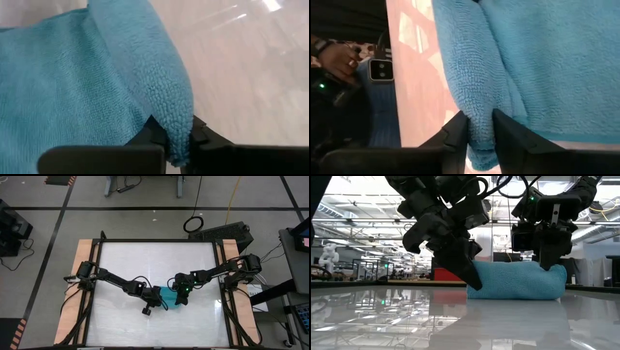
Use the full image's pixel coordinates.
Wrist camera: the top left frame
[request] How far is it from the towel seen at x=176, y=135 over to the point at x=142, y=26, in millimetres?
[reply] About 80mm
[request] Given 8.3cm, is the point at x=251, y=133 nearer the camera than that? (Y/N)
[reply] N
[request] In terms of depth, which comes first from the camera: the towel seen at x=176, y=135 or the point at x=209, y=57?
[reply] The towel seen at x=176, y=135
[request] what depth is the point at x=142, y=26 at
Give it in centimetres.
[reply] About 11.3cm
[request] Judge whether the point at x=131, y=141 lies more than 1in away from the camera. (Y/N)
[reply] Y
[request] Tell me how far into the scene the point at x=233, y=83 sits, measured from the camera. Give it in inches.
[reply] About 5.2in
